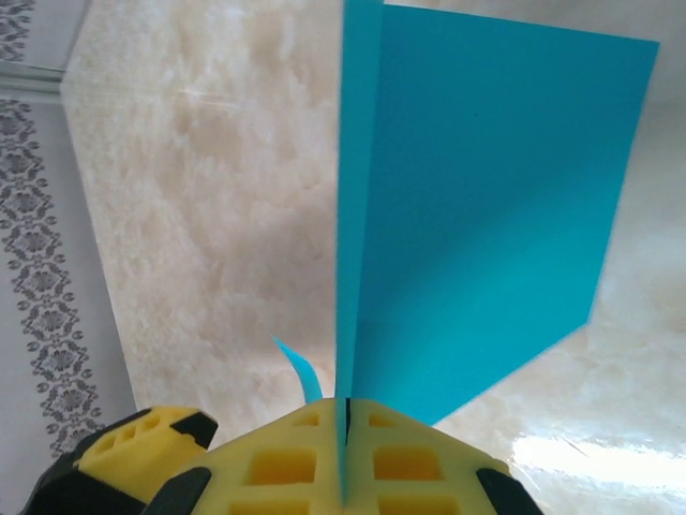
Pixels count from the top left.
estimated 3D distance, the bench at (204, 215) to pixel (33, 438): 458 mm
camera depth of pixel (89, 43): 507 mm
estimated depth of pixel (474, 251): 171 mm
